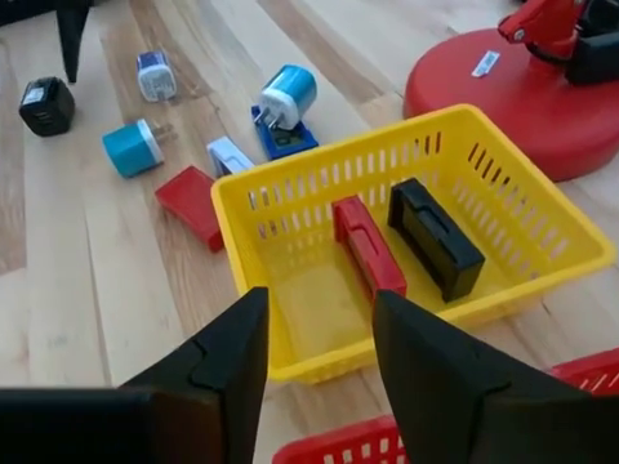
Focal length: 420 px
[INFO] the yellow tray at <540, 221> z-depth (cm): 20.0
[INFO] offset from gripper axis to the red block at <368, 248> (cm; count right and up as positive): 3.2, -2.5
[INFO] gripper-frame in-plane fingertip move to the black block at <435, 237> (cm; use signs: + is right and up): 6.6, -2.0
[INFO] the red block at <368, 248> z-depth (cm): 21.1
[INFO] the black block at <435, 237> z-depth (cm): 21.1
